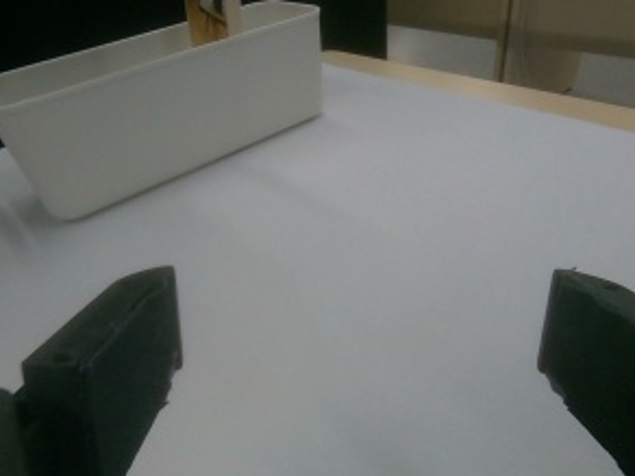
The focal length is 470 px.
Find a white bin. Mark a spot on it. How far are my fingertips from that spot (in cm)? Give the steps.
Where the fingertips would meet: at (354, 288), depth ≈ 11.2 cm
White bin: at (116, 114), depth ≈ 34.0 cm
Ahead = object depth − fingertip depth = 34.0 − 11.2 = 22.8 cm
Right of the fingertips ≈ -15.3 cm
Down from the fingertips ≈ -11.2 cm
Straight-line distance = √(ahead² + right² + down²) = √(22.8² + (-15.3)² + (-11.2)²) = 29.7 cm
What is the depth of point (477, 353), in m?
0.224
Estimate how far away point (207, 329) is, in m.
0.257
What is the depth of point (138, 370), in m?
0.077
